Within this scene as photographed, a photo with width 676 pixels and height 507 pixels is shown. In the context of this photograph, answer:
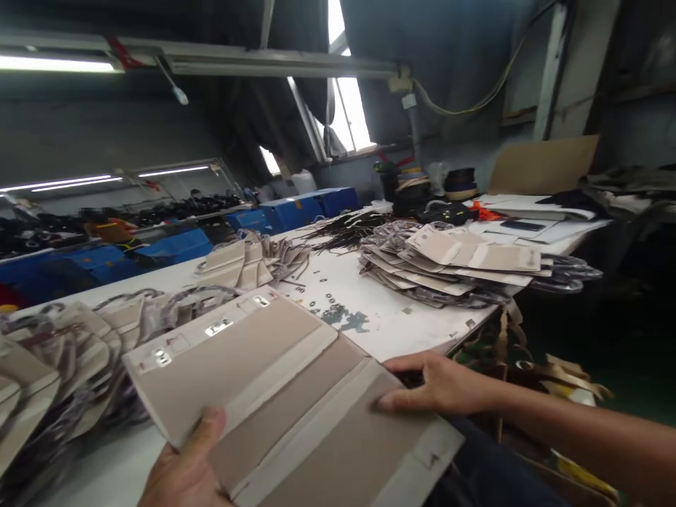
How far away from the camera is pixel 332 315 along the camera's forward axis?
667 millimetres

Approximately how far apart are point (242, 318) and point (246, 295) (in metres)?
0.048

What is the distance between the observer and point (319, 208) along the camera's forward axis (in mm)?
2735

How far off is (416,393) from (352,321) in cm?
38.4

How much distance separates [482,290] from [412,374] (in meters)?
0.431

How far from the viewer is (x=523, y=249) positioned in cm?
60.5

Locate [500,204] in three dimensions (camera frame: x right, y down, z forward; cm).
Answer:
(90.4, -36.4, 111.9)

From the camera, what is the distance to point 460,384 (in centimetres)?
22.9

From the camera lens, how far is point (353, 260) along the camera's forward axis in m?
1.022

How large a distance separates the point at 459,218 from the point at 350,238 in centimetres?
62.4

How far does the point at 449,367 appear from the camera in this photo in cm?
24.7

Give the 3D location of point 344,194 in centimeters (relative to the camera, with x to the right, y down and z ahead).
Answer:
(9.3, -99.8, 283.1)

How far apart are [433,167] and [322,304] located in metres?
1.545

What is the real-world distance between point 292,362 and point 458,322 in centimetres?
41.1

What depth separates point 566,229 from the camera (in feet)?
2.601

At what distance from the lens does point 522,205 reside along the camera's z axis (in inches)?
41.01

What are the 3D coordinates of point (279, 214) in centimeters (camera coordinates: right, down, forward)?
(-63.7, -59.3, 265.1)

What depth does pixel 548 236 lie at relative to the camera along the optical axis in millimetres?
776
